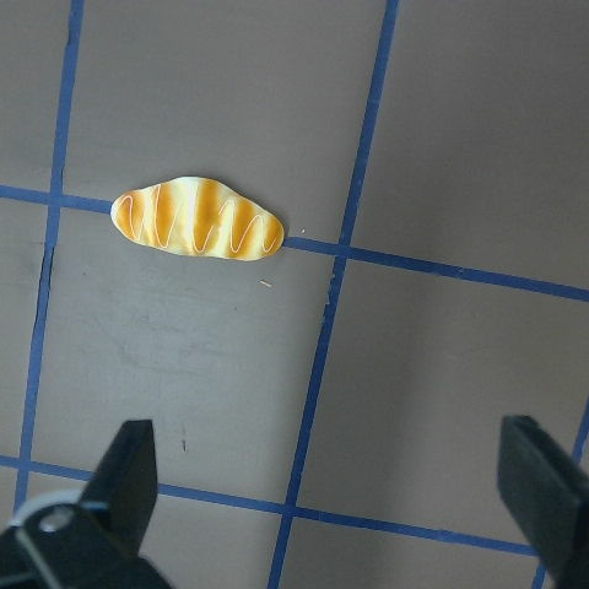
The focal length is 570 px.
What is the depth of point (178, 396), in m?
0.493
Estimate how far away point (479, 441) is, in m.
0.498
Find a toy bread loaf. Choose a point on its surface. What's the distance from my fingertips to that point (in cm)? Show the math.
Where the fingertips would meet: pixel (327, 432), depth ≈ 15.9 cm
Toy bread loaf: pixel (187, 215), depth ≈ 43.3 cm
Ahead = object depth - fingertip depth = 43.3 - 15.9 = 27.4 cm
Right of the fingertips ≈ -8.6 cm
Down from the fingertips ≈ -9.7 cm
Straight-line distance = √(ahead² + right² + down²) = √(27.4² + (-8.6)² + (-9.7)²) = 30.3 cm
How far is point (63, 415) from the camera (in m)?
0.496
